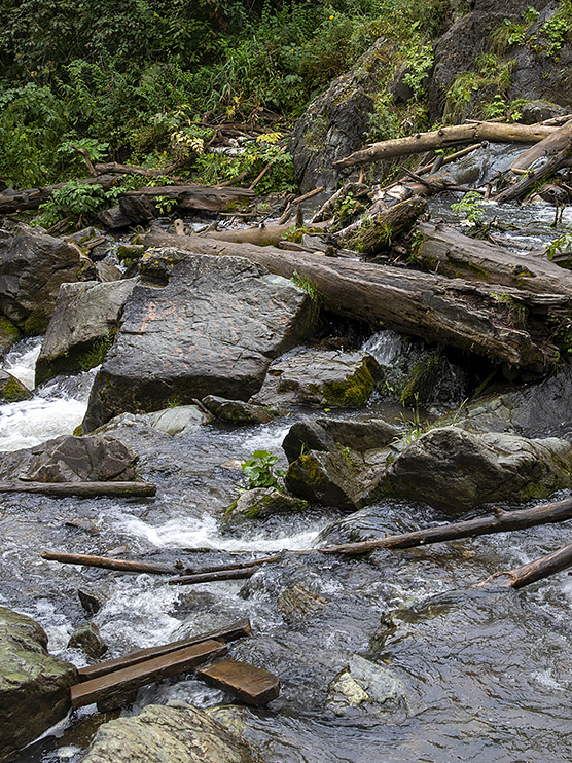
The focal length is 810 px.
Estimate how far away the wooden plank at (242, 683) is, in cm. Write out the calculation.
Endpoints: (209, 663), (276, 697)
True span: about 34.5 cm
Apparent span = sqrt((276 - 209)^2 + (697 - 663)^2) = 75 px
Depth = focal length * true span / apparent span = 810 * 34.5 / 75 = 372.6 cm
